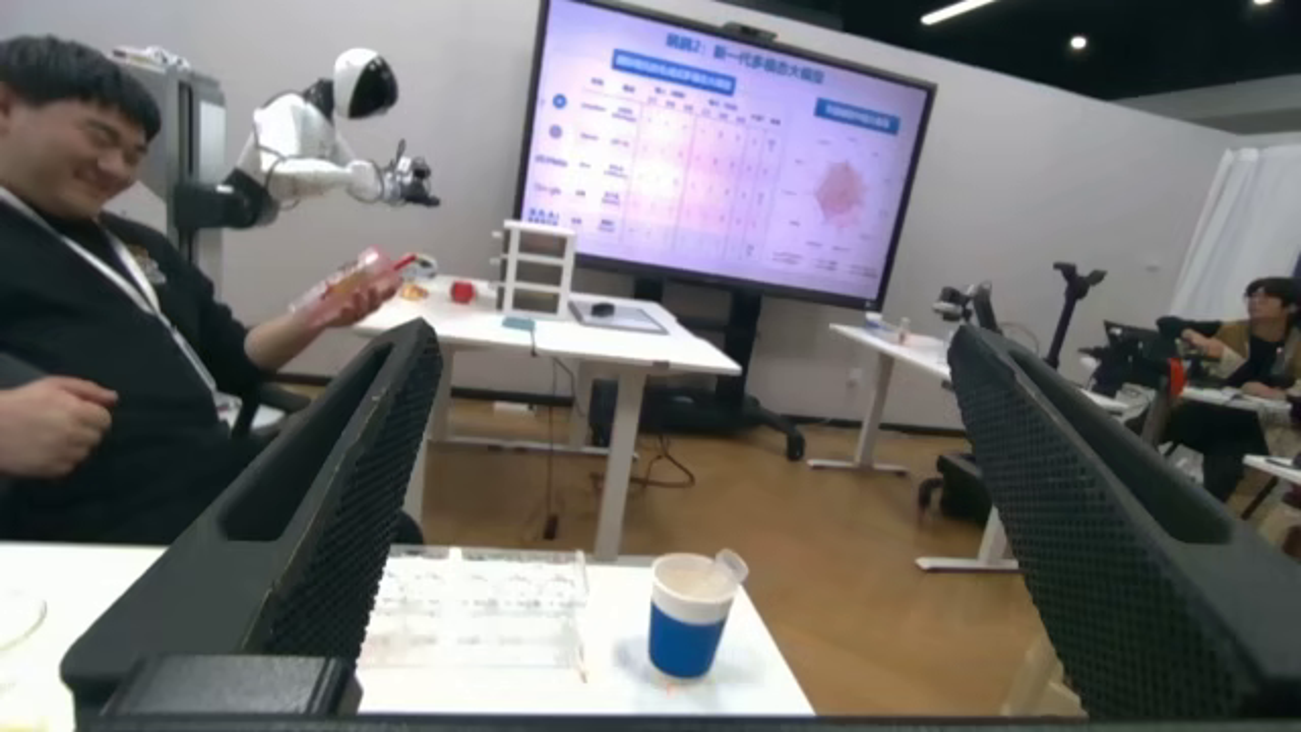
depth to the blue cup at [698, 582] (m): 0.595
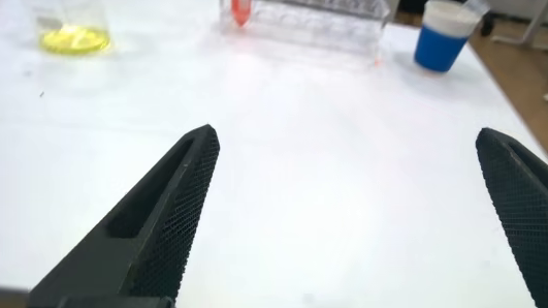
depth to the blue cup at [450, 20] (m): 0.448
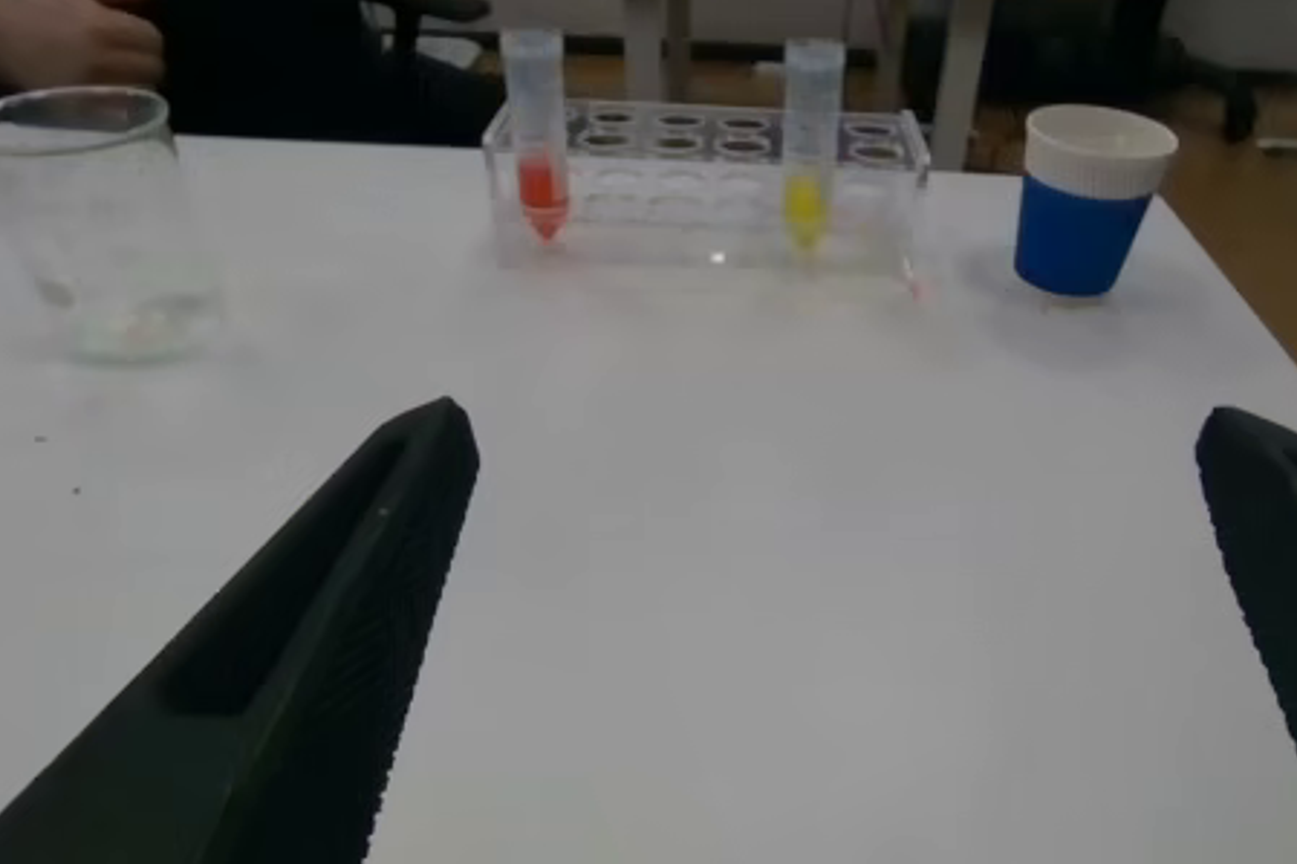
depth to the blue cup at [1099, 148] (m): 0.514
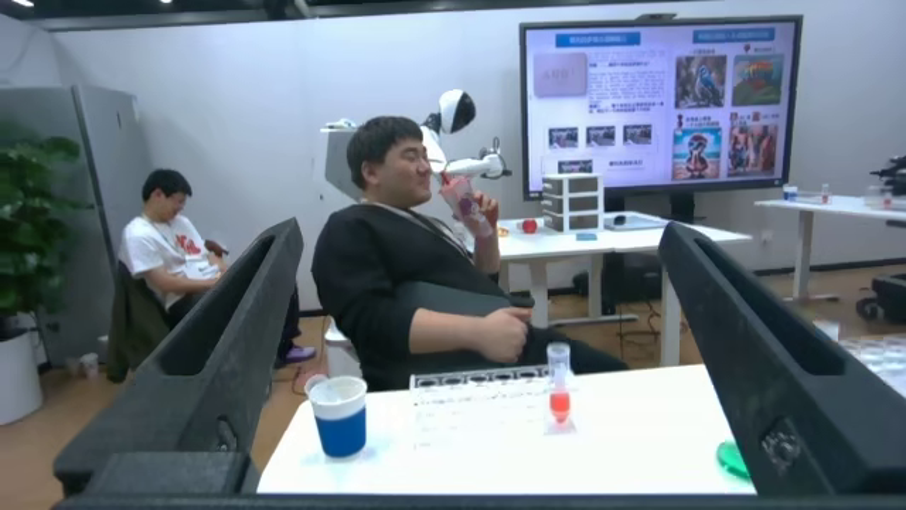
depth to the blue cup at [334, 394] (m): 0.613
